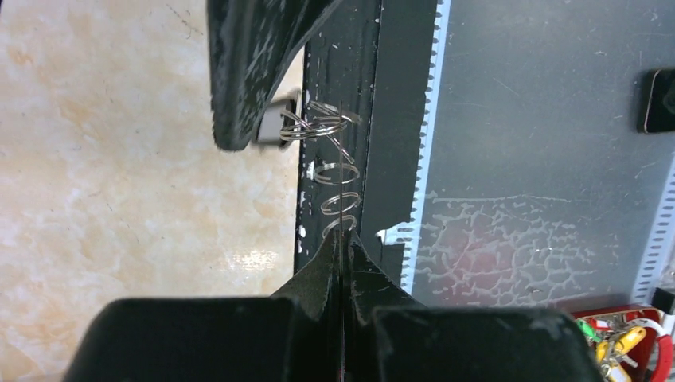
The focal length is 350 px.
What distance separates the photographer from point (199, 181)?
0.990 feet

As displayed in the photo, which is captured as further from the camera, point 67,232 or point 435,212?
point 435,212

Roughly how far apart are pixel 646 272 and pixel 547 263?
173 mm

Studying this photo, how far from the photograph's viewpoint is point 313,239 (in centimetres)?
34.1

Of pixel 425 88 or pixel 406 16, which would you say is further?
pixel 425 88

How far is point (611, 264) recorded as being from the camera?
1.459 feet

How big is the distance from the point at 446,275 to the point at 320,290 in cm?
33.7

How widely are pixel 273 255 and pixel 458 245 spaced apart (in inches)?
7.90

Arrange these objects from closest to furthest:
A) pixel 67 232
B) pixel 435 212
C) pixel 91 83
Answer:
pixel 91 83, pixel 67 232, pixel 435 212

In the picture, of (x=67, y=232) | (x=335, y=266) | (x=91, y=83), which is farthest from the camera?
(x=67, y=232)

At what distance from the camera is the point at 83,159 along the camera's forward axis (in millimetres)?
275

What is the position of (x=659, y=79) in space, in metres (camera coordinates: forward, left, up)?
(0.384, -0.357, 0.126)

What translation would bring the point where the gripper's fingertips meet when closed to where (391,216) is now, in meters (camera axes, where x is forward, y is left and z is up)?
(0.202, -0.049, -0.006)

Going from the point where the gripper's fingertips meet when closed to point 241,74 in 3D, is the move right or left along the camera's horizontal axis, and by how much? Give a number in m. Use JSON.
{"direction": "left", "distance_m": 0.019}

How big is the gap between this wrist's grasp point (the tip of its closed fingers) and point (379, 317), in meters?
0.110

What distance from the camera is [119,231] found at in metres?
0.295

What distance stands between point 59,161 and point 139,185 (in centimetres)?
6.0

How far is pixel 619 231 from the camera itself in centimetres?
43.3

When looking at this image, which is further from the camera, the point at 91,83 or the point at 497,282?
the point at 497,282

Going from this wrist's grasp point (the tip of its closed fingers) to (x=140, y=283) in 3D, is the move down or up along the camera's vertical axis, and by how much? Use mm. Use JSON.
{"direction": "down", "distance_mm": 65}

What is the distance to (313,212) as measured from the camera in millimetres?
334

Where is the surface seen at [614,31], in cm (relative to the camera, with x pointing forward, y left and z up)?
(36.4, -29.0, 17.1)

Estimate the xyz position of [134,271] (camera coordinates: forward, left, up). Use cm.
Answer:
(30.7, 18.7, -7.3)

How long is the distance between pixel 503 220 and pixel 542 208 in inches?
2.05

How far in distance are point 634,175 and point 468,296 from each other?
0.830ft

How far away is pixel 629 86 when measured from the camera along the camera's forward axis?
1.260ft

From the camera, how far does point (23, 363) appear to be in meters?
0.302
